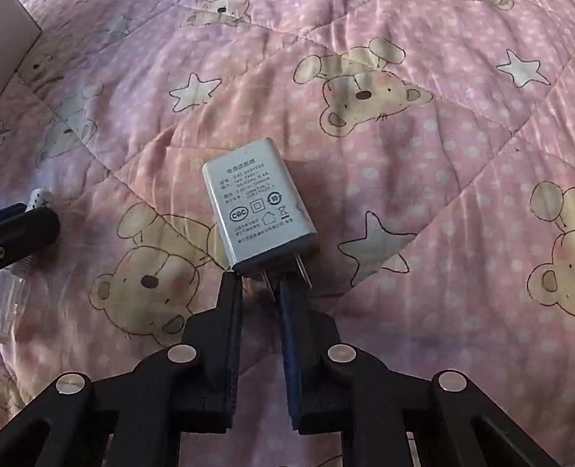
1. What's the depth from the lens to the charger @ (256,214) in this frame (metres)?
0.121 m
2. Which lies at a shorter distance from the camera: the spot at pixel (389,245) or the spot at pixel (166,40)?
The spot at pixel (389,245)
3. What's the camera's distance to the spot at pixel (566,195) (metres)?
0.119 m
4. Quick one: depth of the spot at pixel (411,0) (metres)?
0.177 m
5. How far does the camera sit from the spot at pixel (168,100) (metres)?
0.178 m
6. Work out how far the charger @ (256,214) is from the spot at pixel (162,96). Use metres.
0.108 m
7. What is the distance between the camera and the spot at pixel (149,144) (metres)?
0.168 m
